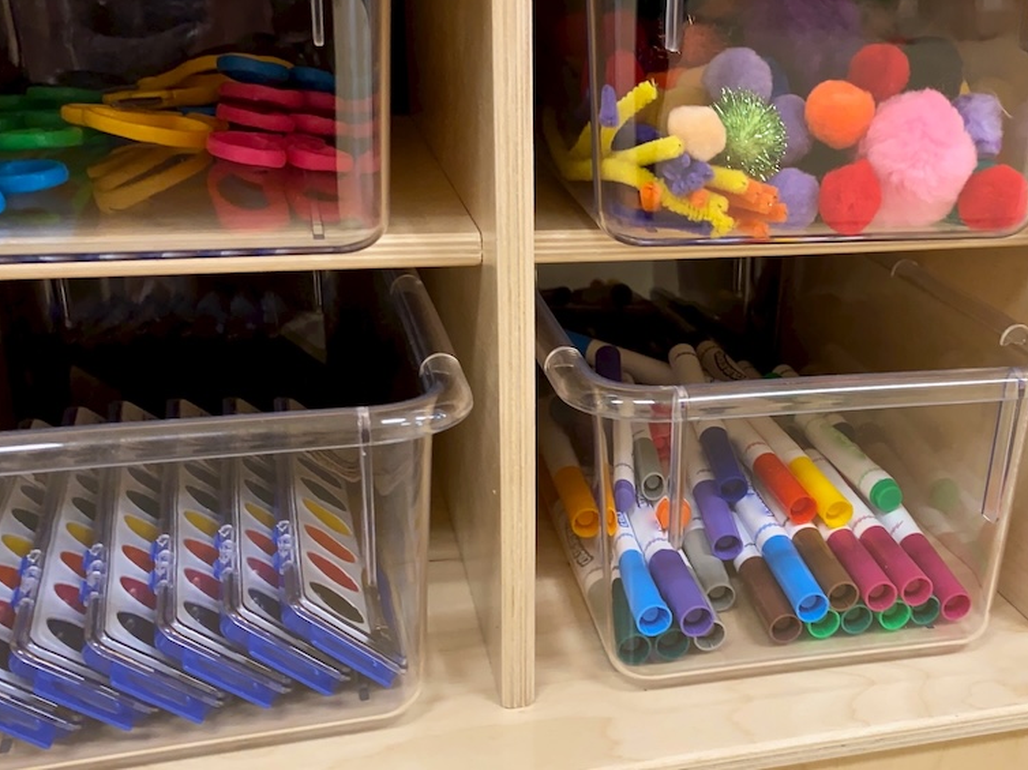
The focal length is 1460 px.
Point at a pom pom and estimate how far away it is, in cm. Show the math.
Pixel: (918, 157)
Edges: (915, 225), (919, 91)
Apparent size = √((919 - 915)² + (225 - 91)²) = 134 px
Actual size ≈ 5.3 cm
Distance = focal length · actual size / apparent size = 1460 · 5.3 / 134 = 57.7 cm
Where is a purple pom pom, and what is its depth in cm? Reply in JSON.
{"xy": [800, 21], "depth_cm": 56.7}
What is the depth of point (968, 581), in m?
0.670
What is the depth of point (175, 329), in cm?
76.1
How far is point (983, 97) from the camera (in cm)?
58.8
